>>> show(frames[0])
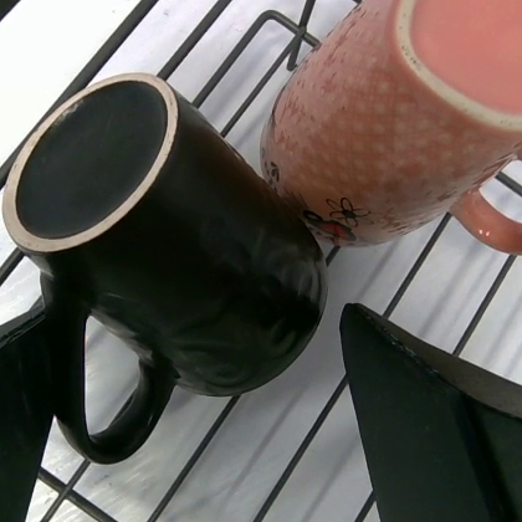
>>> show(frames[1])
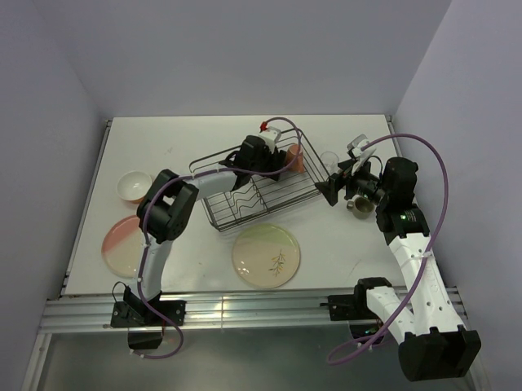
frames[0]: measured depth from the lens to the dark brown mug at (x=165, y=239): 10.3 cm
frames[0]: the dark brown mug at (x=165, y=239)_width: 6.3 cm
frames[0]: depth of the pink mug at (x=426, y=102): 10.3 cm
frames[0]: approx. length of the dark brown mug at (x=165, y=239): 9.3 cm
